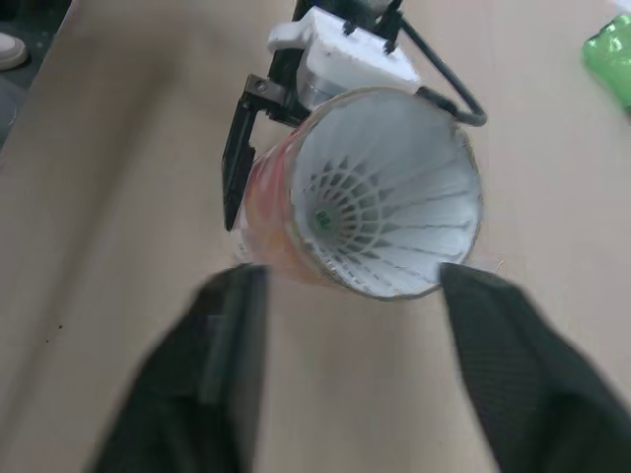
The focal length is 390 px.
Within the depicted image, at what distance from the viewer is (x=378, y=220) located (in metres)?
0.16

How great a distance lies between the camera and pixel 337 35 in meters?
0.16

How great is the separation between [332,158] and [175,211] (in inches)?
4.96

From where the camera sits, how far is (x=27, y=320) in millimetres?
182

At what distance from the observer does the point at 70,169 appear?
0.21 meters

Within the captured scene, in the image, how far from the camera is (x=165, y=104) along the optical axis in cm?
25.0

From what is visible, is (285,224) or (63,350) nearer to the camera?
(285,224)

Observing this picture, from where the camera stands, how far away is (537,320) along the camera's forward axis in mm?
70

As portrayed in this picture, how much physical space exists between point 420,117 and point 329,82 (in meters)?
0.05

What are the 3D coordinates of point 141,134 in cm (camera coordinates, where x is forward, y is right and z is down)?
(23.7, -10.9, -6.5)

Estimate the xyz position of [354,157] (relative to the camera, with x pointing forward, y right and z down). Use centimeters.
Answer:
(14.1, 1.4, -3.0)

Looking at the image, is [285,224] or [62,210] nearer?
[285,224]

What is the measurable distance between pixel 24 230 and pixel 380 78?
0.19 metres

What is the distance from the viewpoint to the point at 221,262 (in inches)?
8.95

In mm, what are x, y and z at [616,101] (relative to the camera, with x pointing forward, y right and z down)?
(517, 406, -188)

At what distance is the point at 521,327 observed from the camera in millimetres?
68

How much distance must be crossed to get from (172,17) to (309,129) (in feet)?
0.77

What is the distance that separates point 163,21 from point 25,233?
178 millimetres

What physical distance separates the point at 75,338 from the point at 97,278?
0.102 ft

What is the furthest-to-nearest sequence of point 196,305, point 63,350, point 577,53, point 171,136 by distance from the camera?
point 577,53
point 171,136
point 63,350
point 196,305

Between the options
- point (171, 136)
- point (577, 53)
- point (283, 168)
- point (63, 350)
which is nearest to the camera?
point (283, 168)

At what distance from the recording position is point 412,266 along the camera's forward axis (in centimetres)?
13.6

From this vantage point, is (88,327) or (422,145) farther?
(88,327)
